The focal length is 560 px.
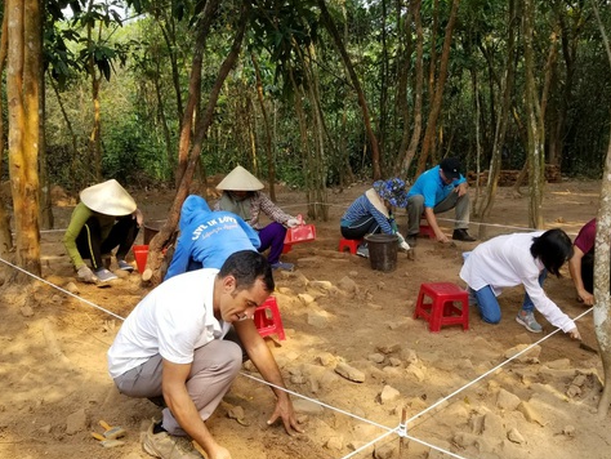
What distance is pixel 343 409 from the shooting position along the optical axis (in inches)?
115

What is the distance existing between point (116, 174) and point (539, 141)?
7971mm

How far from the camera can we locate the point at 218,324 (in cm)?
235

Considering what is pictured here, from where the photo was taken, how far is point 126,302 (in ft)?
14.2

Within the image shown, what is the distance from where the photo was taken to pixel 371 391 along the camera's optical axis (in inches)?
122

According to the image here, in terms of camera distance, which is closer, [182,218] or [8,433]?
[8,433]

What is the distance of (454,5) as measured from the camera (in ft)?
17.6

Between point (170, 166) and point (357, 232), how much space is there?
19.1ft

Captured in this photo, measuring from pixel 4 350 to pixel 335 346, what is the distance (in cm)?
209

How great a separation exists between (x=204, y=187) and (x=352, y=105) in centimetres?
432

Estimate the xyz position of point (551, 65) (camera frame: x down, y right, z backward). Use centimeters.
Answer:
(-193, 289, -642)

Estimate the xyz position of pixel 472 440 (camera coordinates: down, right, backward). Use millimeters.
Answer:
(996, 790, -2633)

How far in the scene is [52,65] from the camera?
664 cm

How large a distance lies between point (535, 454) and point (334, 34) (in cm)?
461

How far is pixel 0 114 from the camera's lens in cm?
464

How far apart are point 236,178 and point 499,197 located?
5.61 meters

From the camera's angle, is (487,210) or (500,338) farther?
(487,210)

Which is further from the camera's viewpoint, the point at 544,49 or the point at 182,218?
the point at 544,49

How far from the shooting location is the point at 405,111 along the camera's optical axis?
6.89 metres

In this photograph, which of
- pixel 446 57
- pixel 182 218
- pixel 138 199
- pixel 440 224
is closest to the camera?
pixel 182 218

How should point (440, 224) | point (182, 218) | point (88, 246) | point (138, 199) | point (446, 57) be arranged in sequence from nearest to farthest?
point (182, 218) → point (88, 246) → point (446, 57) → point (440, 224) → point (138, 199)

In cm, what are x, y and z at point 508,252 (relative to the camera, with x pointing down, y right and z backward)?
(16, 144, -390)

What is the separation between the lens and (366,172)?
40.1ft
